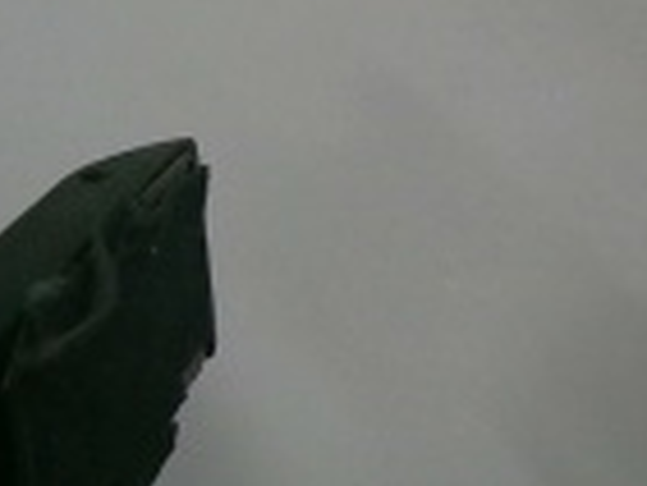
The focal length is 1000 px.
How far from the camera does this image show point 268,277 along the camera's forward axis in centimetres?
16.0

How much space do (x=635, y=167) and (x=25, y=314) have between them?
0.105 meters

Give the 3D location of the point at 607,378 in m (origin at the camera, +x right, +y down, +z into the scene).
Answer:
(0.041, 0.020, 0.141)

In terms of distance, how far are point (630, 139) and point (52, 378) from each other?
10.7 cm

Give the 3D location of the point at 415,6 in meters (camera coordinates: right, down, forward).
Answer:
(0.016, -0.041, 0.169)

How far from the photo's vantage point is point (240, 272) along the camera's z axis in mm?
161

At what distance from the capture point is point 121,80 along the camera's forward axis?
0.178 meters

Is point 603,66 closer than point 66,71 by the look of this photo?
Yes

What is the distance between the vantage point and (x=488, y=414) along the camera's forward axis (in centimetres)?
14.5

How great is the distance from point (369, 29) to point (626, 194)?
0.053 meters

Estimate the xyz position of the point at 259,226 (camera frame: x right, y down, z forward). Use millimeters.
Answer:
(-9, -3, 163)

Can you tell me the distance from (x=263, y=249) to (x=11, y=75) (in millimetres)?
58

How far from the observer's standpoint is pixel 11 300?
0.238 ft

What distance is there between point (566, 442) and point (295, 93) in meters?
0.072

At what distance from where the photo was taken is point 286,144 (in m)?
0.166

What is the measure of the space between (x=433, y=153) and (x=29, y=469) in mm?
101

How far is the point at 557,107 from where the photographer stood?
0.156 m

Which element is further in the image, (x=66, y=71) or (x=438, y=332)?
(x=66, y=71)

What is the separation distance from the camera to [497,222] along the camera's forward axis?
15.3 centimetres

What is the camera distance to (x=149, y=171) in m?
0.089
